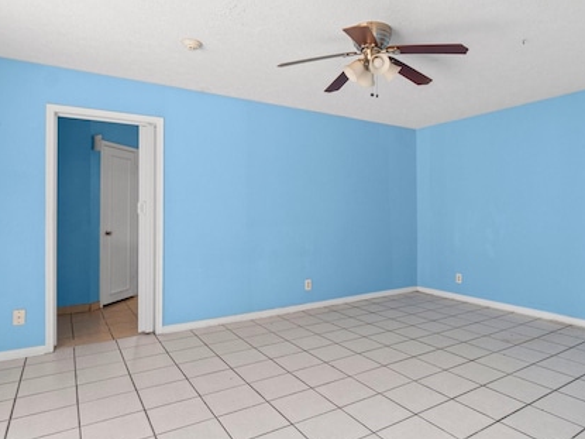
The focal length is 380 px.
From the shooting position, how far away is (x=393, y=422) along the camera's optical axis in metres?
2.17

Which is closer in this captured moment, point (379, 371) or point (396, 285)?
point (379, 371)

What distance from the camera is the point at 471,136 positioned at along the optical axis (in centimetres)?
492

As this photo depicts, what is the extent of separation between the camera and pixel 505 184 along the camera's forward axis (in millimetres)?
4507

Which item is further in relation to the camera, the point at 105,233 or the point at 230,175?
the point at 105,233

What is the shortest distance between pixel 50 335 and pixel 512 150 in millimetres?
5270

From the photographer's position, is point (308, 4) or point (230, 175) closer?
point (308, 4)

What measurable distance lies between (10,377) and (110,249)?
2437 millimetres

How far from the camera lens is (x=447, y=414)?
2.22 metres

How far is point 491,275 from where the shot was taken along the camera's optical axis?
4.67m

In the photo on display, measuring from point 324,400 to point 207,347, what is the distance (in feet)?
4.93

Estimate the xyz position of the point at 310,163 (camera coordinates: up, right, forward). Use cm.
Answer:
(73, 27, 490)

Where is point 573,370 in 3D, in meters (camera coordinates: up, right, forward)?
(-1.19, 2.20, 2.70)

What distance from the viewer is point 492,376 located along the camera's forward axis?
2686 millimetres

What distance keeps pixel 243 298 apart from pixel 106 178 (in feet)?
8.37

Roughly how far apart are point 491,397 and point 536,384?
44 cm

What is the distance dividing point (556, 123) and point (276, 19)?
339 cm

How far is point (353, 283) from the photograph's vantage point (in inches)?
206

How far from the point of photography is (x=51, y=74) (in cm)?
372

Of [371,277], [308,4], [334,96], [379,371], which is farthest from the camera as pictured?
[371,277]

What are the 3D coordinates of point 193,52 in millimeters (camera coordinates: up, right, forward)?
(1375, -786, 3275)

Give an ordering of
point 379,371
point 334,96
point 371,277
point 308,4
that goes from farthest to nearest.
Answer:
point 371,277 → point 334,96 → point 379,371 → point 308,4

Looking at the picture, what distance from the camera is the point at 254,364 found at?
3.18m
